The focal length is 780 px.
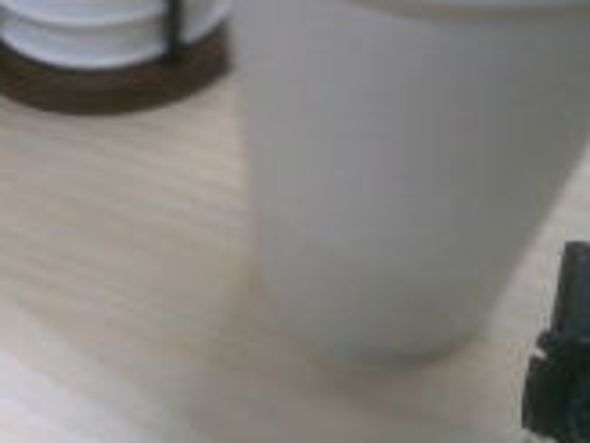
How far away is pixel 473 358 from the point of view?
0.679ft

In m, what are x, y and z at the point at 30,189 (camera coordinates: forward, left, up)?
(0.237, 0.083, 0.010)

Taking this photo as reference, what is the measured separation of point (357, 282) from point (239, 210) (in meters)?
0.071

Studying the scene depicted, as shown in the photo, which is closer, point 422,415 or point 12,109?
point 422,415

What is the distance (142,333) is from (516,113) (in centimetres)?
11.4

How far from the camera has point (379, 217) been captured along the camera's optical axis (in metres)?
0.156

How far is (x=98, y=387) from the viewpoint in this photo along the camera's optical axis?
192mm

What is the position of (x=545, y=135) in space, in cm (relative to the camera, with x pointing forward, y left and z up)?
(14.1, -4.2, 1.5)

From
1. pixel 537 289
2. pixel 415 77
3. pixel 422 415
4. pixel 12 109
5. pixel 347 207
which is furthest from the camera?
pixel 12 109

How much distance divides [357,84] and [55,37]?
14.7cm

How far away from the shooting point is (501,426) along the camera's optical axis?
0.195m

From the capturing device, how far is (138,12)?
0.242 m

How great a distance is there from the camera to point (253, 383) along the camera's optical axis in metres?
0.197

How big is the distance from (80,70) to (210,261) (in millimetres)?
83

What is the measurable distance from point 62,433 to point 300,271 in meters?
0.069

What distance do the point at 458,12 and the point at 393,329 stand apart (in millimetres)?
90

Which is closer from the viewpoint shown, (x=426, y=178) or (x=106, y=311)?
(x=426, y=178)

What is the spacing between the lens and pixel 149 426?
0.186 meters

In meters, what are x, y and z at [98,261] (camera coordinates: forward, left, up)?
(0.220, 0.057, -0.011)

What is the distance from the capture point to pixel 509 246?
6.80 inches

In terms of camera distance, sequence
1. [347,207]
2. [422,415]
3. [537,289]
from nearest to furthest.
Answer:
1. [347,207]
2. [422,415]
3. [537,289]

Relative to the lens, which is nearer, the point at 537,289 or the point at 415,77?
the point at 415,77

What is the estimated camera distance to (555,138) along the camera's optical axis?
0.472ft
